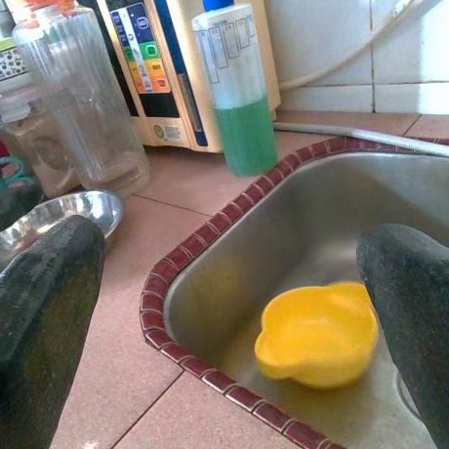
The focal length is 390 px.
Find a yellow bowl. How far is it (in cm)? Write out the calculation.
Position in the image: (317, 335)
Edge pixels: (309, 286), (322, 388)
Size in pixels = √((322 - 309)² + (388 - 286)²) = 103 px
Actual size ≈ 10.3 cm
Depth = focal length × actual size / size in pixels = 390 × 10.3 / 103 = 39.0 cm
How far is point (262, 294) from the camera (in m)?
0.44
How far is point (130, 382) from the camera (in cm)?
24.9
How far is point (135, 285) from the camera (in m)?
0.33
